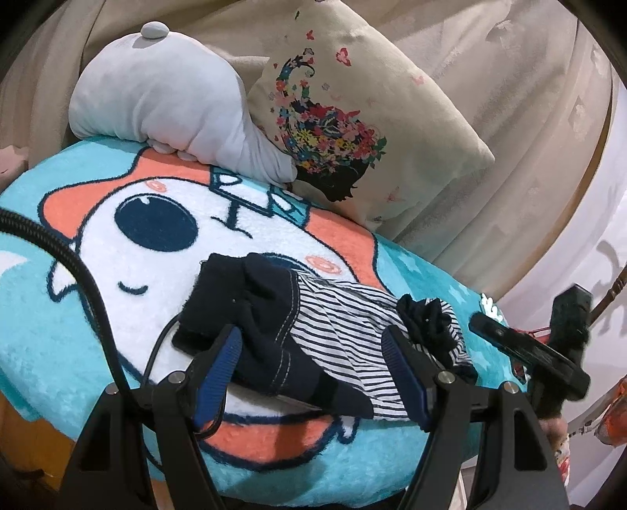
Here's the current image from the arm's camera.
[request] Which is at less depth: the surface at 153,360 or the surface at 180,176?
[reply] the surface at 153,360
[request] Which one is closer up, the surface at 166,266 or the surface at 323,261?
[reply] the surface at 166,266
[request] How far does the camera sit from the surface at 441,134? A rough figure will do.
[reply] 257mm
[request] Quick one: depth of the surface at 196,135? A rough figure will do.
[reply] 273mm
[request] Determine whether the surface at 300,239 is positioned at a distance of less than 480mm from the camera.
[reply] yes
